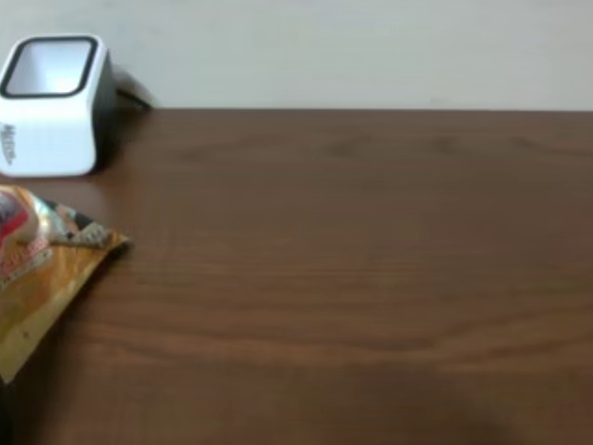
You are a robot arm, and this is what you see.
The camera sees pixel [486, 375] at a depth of 31.2 centimeters.
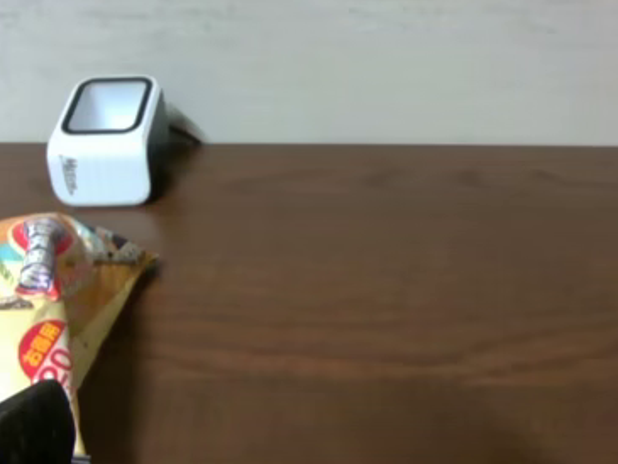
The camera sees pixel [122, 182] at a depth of 49.5 centimeters.
